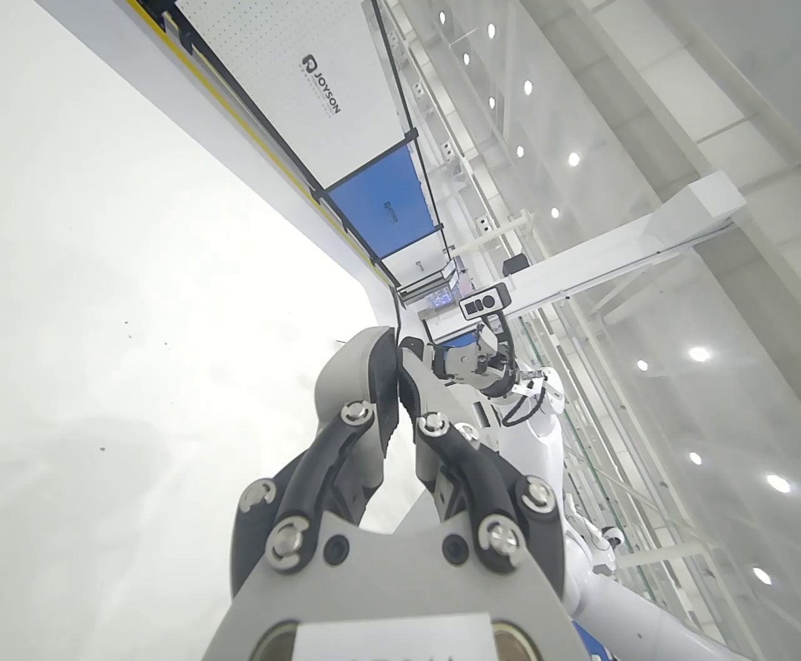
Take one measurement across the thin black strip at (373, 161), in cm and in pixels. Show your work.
Actual span ≈ 88.3 cm
Opposite edges: (328, 193), (417, 131)
Span in the image = sqrt((417 - 328)^2 + (193 - 131)^2) = 108 px
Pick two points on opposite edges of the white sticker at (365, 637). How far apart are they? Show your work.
Actual span ≈ 3.6 cm
Opposite edges: (296, 637), (492, 637)
Span in the image = 492 - 296 = 196 px
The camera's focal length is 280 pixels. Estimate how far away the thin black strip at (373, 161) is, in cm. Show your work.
Depth = focal length * actual span / span in the image = 280 * 88.3 / 108 = 228.9 cm
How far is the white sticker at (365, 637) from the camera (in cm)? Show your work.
Depth = focal length * actual span / span in the image = 280 * 3.6 / 196 = 5.1 cm
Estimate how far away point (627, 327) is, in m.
4.562
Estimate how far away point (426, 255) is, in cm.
351.8
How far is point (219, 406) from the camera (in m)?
0.255
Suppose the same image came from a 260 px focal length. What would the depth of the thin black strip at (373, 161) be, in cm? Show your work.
Depth = focal length * actual span / span in the image = 260 * 88.3 / 108 = 212.6 cm
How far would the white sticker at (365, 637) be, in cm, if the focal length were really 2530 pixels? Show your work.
Depth = focal length * actual span / span in the image = 2530 * 3.6 / 196 = 46.5 cm
